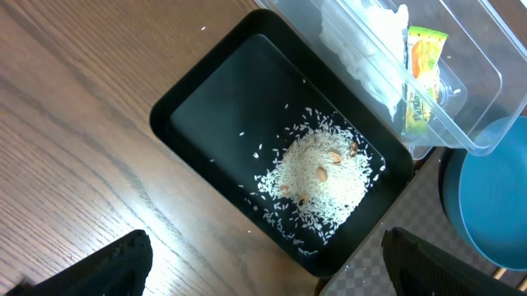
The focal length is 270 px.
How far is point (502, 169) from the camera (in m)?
0.400
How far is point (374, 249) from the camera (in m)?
0.353
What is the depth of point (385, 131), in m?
0.328
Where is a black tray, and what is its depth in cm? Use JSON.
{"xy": [260, 73], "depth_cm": 33.1}
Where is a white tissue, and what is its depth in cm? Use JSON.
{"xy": [347, 40], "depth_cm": 30.3}
